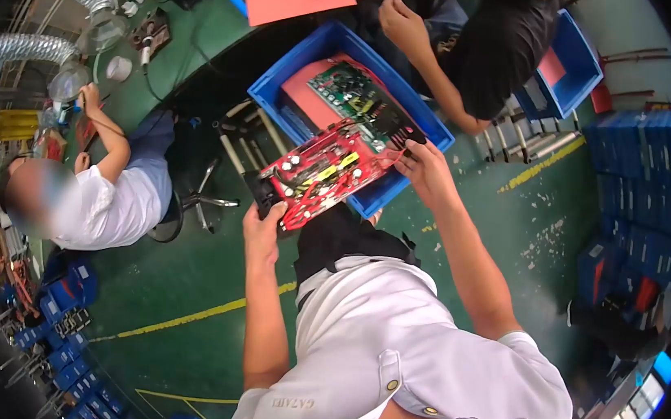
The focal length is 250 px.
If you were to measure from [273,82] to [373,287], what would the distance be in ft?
2.216

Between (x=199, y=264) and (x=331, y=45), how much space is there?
5.288 ft

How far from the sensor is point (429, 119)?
0.683 m

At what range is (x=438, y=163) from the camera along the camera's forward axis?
0.368 metres

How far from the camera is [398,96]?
72.2cm

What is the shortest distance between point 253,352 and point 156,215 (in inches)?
29.51

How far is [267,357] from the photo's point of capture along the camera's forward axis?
0.366 m

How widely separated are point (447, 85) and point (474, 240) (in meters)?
0.300

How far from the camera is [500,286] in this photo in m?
0.342

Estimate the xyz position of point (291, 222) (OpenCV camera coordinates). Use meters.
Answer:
(-0.075, 0.022, 0.427)

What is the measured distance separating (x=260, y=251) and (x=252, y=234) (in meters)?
0.032

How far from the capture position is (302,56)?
2.291 ft

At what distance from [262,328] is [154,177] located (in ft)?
2.626

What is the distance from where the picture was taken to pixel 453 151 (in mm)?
1300

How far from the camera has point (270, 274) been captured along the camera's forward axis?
404mm

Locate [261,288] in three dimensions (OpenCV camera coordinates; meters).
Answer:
(-0.122, 0.131, 0.385)

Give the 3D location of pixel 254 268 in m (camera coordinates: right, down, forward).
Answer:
(-0.134, 0.098, 0.391)

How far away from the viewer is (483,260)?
35.0 centimetres
